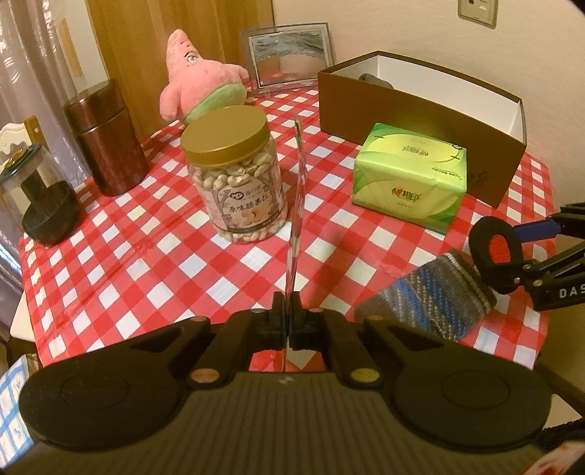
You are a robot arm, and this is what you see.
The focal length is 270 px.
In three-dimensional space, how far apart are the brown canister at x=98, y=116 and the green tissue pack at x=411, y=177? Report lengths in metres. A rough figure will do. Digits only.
0.46

